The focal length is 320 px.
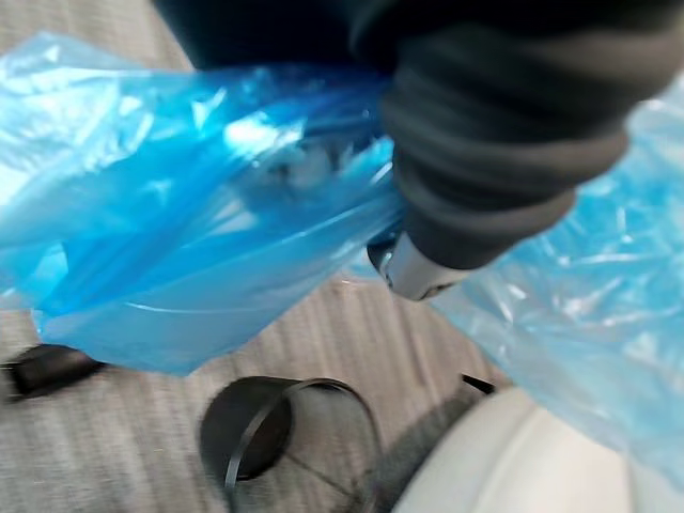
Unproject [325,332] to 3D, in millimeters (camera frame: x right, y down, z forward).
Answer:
(-62, 158, 760)

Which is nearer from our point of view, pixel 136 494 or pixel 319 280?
pixel 319 280

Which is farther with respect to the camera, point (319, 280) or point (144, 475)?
point (144, 475)

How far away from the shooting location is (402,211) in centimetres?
9.4

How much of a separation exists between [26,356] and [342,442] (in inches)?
23.25

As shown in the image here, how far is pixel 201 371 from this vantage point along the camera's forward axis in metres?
0.571

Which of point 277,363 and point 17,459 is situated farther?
point 277,363

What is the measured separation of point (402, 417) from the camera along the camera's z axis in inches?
34.02

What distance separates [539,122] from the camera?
61mm

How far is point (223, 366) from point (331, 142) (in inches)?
23.70

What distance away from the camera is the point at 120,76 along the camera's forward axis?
9.2cm

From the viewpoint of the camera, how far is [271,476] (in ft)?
2.062

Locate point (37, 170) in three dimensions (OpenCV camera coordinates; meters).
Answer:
(-0.096, -0.029, 0.098)

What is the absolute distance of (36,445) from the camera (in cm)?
42.6

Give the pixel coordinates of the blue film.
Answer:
(192, 223)

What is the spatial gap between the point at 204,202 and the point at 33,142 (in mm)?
56

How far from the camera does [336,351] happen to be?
77.0cm

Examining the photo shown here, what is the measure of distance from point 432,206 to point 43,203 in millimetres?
129
